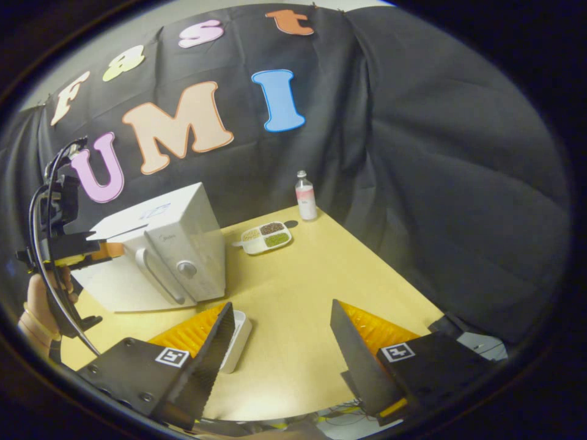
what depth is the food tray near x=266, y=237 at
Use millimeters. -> approximately 631 millimeters
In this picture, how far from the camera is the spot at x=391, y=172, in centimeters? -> approximately 79.7 centimeters
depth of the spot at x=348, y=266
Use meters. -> approximately 0.453 meters
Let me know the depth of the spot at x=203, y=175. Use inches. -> approximately 25.8 inches
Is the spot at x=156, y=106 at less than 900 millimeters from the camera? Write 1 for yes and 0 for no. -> 1
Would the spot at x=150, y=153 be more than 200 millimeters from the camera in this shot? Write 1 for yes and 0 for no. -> 1
